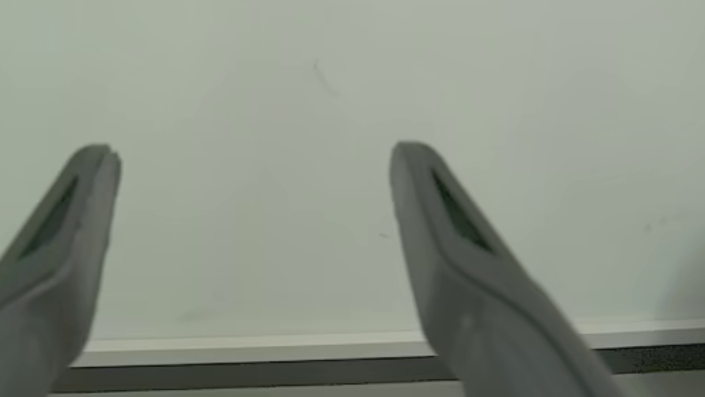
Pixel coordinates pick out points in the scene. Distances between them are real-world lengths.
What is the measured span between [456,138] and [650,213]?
23.3 cm

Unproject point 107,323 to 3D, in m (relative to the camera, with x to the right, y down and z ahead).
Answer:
(-0.257, 0.133, 0.694)

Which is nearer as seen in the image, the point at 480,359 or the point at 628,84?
the point at 480,359

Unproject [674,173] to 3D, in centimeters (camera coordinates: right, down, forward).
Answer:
(31.4, -2.7, 71.8)

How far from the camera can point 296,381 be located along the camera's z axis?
2.536 ft

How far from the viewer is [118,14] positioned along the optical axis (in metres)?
0.525

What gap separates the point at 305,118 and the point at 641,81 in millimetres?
311

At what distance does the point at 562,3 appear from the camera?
598 mm

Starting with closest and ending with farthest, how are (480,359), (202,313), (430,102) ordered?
(480,359) < (430,102) < (202,313)

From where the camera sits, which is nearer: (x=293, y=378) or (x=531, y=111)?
(x=531, y=111)

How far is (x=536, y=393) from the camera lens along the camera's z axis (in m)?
0.072

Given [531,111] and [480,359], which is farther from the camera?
[531,111]

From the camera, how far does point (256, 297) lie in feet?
2.333

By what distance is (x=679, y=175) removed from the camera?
72.1 cm

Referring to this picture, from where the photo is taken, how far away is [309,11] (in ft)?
1.828

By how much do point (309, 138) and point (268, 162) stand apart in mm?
45

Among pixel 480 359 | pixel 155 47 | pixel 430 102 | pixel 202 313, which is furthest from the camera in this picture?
pixel 202 313

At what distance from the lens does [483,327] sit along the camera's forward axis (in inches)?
3.18

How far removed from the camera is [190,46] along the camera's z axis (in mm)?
552

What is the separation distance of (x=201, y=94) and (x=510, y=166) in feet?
1.005

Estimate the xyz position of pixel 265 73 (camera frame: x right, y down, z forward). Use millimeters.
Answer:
(-75, -110, 580)

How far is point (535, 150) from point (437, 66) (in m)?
0.137

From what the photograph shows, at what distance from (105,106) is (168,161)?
0.259ft
